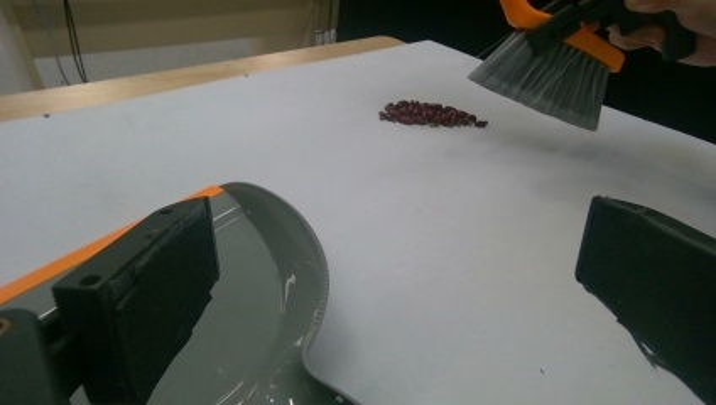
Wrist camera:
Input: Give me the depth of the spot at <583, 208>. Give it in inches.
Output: ~12.6 in
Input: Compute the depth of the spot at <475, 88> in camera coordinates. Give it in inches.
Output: ~20.5 in
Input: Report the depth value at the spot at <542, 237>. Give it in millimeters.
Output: ~283 mm
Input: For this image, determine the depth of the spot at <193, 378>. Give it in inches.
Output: ~6.5 in
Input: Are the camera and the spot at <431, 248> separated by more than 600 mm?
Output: no
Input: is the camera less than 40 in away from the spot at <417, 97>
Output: yes
